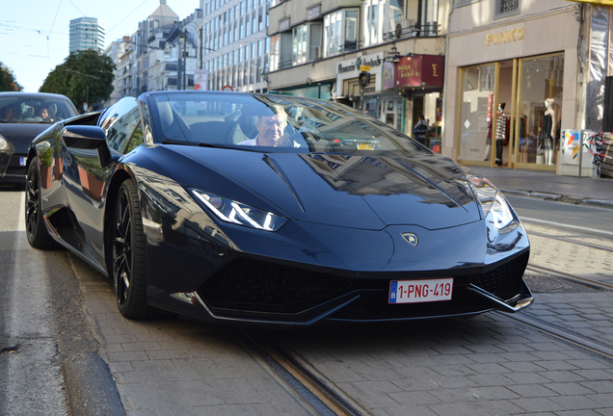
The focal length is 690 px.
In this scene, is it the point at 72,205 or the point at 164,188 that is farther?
the point at 72,205

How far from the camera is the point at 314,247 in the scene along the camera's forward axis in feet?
9.86

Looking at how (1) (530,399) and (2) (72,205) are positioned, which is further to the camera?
(2) (72,205)

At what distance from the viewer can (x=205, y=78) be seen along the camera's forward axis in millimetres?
40250

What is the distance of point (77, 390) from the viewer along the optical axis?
2.68 metres

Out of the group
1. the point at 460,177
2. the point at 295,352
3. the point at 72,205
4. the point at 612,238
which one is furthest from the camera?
the point at 612,238

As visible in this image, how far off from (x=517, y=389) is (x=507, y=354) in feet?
1.63

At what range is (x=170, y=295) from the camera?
3221 mm

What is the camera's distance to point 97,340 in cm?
337

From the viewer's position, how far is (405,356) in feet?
10.4

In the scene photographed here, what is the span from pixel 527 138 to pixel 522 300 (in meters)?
18.9

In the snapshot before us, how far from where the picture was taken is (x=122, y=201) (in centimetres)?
379

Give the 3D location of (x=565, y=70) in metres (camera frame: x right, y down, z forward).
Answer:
(7.25, -3.85, 19.44)

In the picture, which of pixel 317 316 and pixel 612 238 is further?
pixel 612 238

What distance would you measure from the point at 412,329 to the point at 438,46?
25155mm

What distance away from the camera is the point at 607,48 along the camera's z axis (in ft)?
60.8

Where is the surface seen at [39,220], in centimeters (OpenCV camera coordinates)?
(-223, 10, 579)

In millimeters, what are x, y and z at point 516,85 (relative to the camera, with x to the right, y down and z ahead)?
(6605, -3872, 21859)

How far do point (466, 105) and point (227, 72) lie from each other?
52.7 meters

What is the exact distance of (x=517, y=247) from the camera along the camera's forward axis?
3.50 meters

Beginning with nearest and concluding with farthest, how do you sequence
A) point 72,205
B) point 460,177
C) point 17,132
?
point 460,177, point 72,205, point 17,132

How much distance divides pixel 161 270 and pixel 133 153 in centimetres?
90

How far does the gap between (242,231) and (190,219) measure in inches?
11.1
